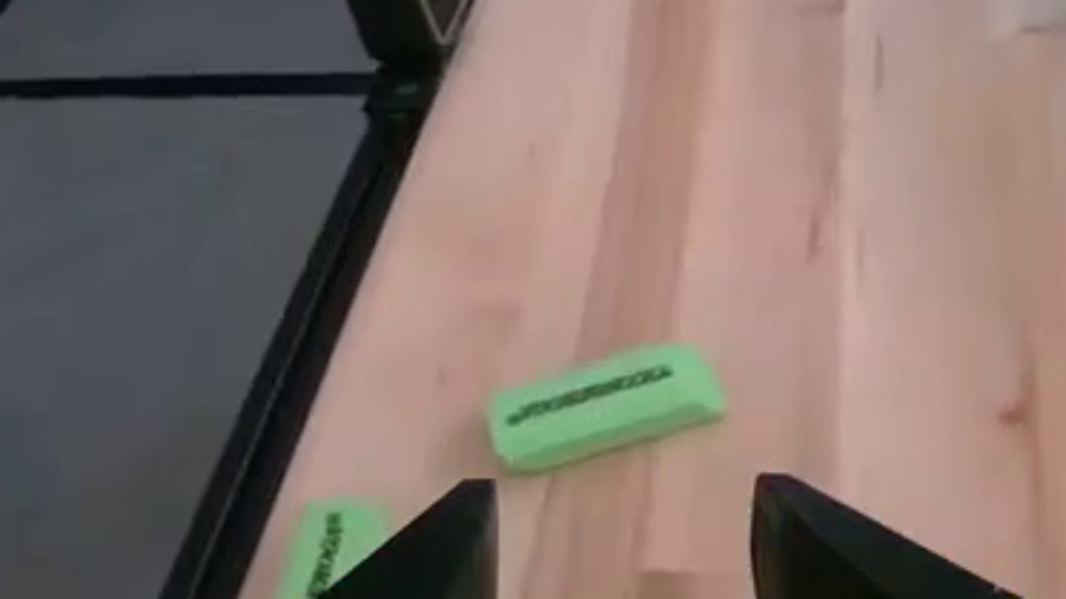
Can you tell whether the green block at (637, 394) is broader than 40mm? No
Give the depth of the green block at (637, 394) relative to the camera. 9.1in
